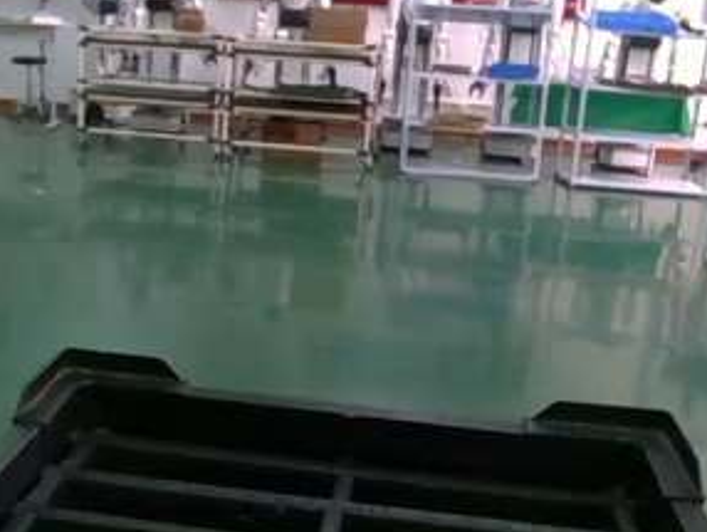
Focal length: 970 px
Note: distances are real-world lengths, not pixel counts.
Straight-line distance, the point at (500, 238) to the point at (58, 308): 91.7in.
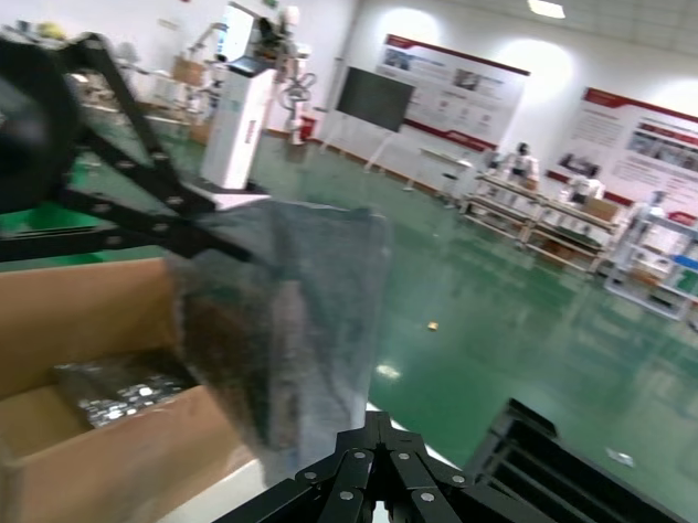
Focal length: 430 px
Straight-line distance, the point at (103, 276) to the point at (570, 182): 258.4in.
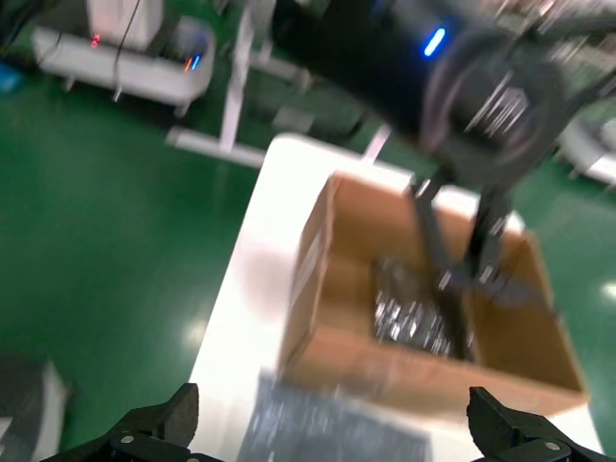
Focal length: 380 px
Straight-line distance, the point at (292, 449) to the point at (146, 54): 64.8in.
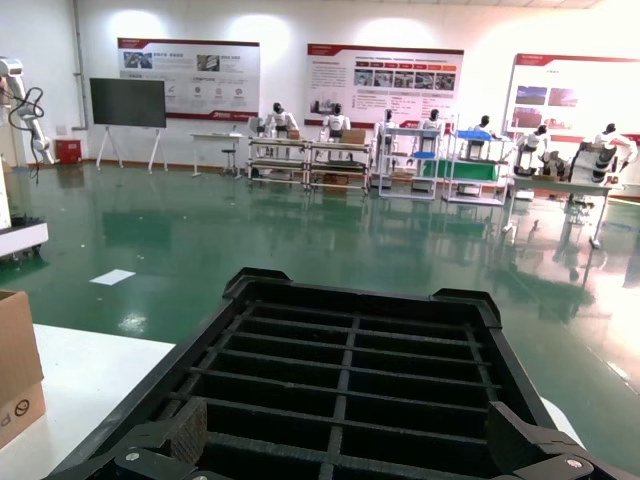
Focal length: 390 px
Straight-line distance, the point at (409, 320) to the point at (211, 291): 88.6in.
